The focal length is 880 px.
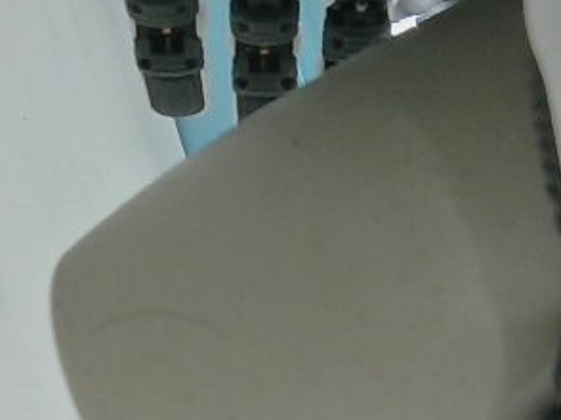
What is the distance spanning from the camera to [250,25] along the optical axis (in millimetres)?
188

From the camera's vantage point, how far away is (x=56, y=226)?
347 millimetres

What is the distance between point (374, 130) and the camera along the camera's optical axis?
11.4 cm

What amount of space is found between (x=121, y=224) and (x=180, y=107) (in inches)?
3.17

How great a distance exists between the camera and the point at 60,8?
0.409 meters

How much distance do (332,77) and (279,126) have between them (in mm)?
10

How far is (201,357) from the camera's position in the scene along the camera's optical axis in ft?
0.391

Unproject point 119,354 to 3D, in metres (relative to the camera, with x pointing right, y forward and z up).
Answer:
(-0.023, 0.124, -0.020)

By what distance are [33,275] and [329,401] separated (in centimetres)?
22.4

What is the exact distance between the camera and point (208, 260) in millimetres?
119

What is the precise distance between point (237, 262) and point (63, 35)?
316 millimetres

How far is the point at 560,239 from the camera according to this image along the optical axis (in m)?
0.106

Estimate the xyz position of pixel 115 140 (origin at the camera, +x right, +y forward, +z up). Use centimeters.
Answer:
(-8.3, 43.9, 3.5)

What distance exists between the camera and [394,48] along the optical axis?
121 millimetres

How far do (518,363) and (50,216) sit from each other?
0.865 feet

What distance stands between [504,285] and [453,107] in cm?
2.3

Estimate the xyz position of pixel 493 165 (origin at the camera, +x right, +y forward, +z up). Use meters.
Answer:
(0.026, 0.108, 0.006)

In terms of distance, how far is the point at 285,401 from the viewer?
0.117 m
